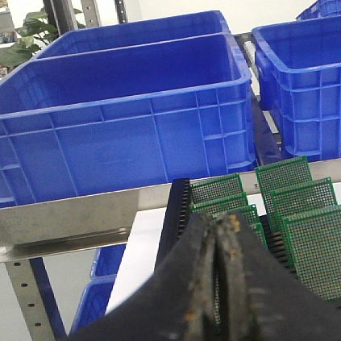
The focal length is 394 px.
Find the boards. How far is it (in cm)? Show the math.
Location: (327, 247)
Endpoints: (314, 209), (339, 298)
Span in the image = √((339 − 314)² + (298 − 209)²) = 92 px
True span ≈ 7.5 cm
Depth = focal length × true span / span in the image = 394 × 7.5 / 92 = 32.1 cm
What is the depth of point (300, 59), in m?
0.833
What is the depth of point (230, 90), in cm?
53.9
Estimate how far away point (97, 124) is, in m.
0.553
